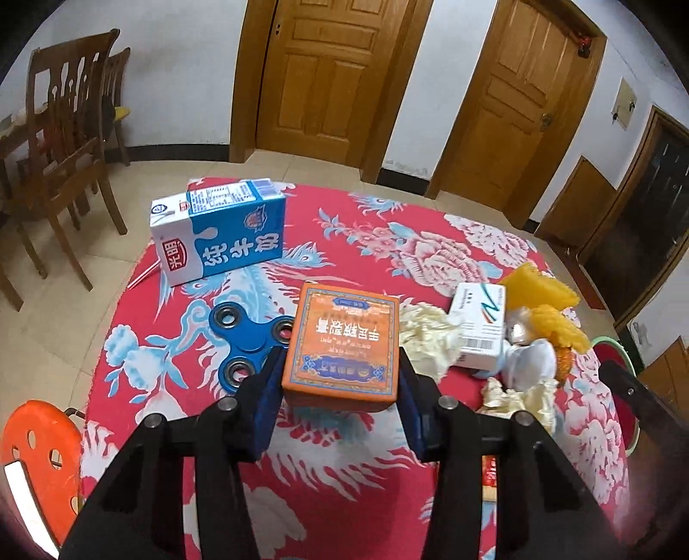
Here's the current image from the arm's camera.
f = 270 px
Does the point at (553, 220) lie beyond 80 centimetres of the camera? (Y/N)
Y.
